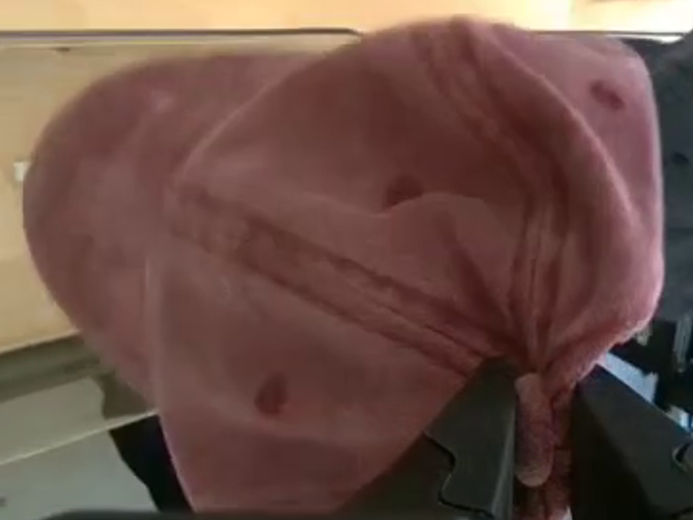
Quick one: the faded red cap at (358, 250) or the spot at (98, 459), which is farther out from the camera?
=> spot at (98, 459)
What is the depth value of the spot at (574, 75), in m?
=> 0.123
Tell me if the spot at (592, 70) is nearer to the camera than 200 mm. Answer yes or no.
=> yes
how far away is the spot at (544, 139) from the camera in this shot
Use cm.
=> 11.4
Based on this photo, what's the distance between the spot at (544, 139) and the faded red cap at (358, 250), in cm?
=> 4.5
